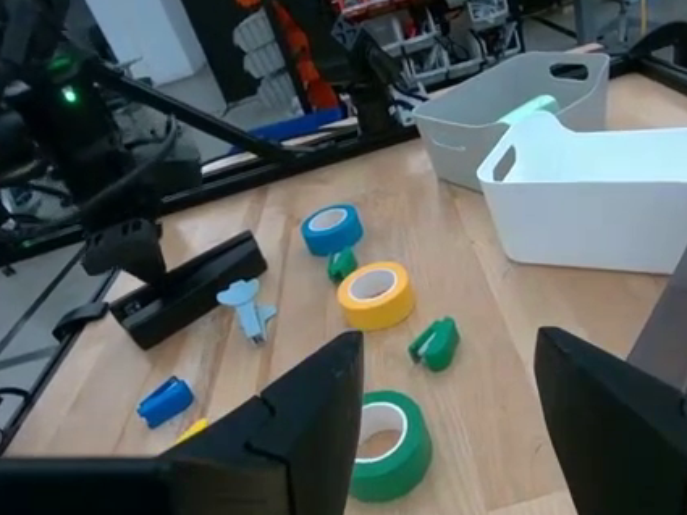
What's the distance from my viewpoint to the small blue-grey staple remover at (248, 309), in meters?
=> 0.452
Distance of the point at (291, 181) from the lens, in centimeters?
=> 76.0
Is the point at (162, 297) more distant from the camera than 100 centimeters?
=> no
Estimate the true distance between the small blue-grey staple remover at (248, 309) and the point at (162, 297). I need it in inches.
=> 4.4
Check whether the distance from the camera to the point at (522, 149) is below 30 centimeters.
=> no
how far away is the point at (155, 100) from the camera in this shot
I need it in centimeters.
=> 71.5
